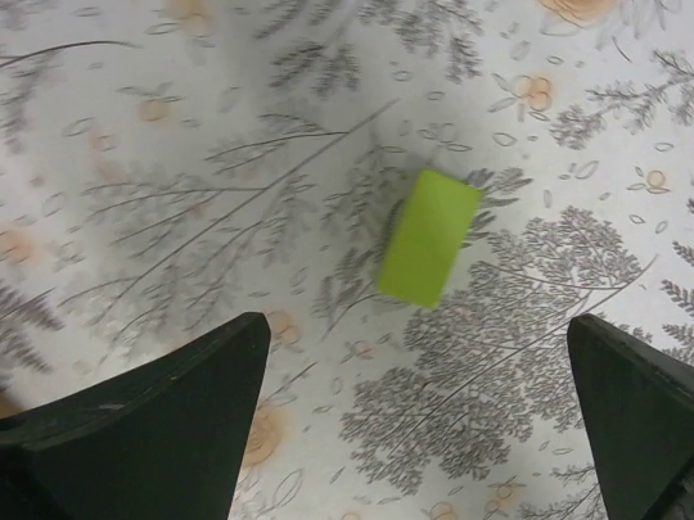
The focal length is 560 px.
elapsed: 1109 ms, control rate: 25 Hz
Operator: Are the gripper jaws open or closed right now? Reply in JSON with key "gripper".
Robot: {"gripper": "open"}
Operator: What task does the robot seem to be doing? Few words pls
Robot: Probably picking up an object
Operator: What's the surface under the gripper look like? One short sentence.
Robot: It's a whitish surface printed with grey leafy sprigs and pale orange flowers.
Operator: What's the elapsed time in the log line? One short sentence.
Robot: The elapsed time is 1109 ms.
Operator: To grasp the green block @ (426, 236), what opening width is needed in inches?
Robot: 1.0in
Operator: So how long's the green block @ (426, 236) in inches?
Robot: 2.0in
